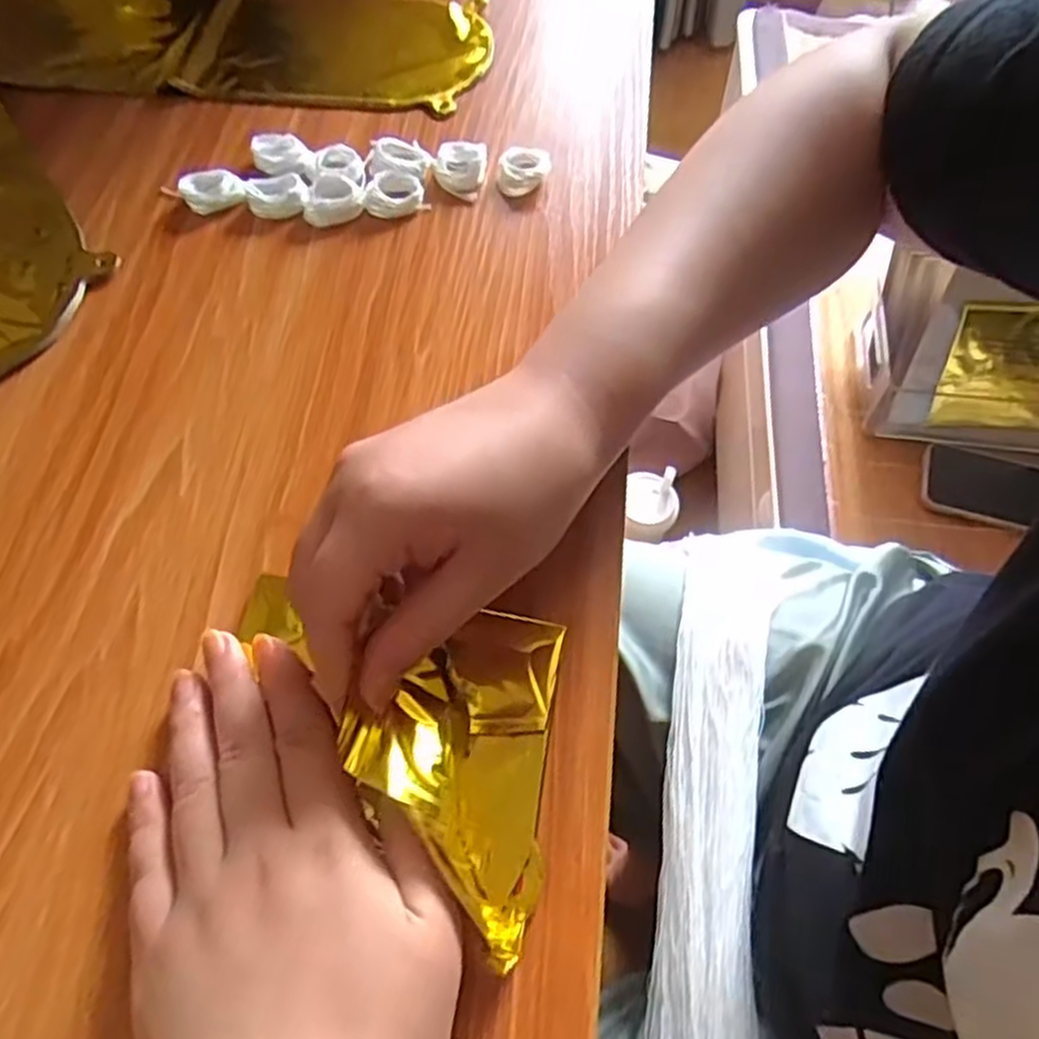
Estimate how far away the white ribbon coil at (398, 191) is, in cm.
41.3
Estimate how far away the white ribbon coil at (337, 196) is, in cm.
41.1
